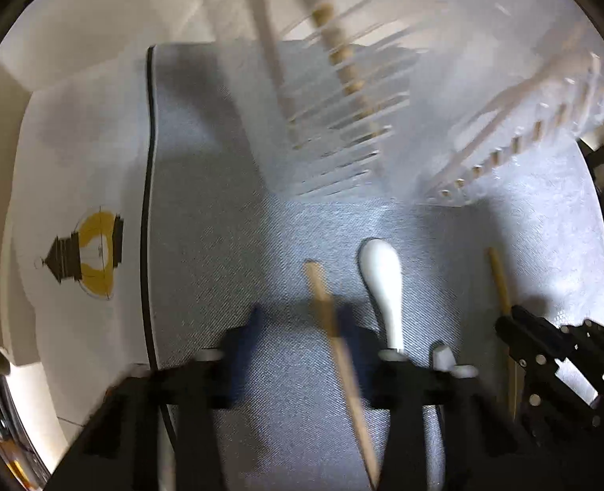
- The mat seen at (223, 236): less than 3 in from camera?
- No.
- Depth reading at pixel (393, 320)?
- Somewhere near 5.3 in.
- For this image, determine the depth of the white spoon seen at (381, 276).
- Roughly 5.5 in from the viewpoint.
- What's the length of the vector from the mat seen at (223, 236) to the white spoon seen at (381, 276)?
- approx 3.9 in
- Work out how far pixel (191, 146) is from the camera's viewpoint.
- It's about 6.0 in away.
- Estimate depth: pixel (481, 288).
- Close to 5.5 in.
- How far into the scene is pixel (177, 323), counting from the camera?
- It's roughly 5.2 in from the lens.
